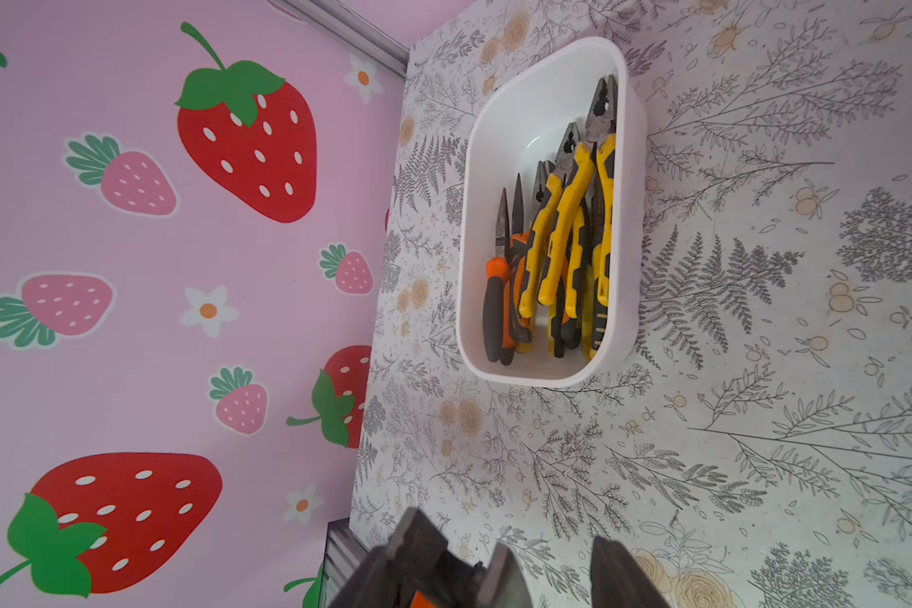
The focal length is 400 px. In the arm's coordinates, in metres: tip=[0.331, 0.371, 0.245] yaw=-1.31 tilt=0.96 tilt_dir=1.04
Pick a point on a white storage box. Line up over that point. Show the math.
White storage box: pixel (473, 182)
Spot straight below the gripper: (747, 472)
Error right in the picture ≈ -0.189 m
Error up in the picture ≈ 0.237 m
Picture right, in the arm's axes = (cos(yaw), sin(yaw)) = (cos(-1.31), sin(-1.31)) = (0.258, -0.966)
Picture up, in the arm's axes = (-sin(yaw), cos(yaw)) = (0.966, 0.258)
Move = error right · picture right + error up · picture up = -0.189 · (0.258, -0.966) + 0.237 · (0.966, 0.258) = (0.180, 0.244) m
New position = tip + move = (0.331, 0.371) + (0.180, 0.244) = (0.511, 0.615) m
Length of the move = √(0.180² + 0.244²) = 0.303 m
Lined up before the move (within 0.02 m)? 0.303 ≥ 0.02, so no
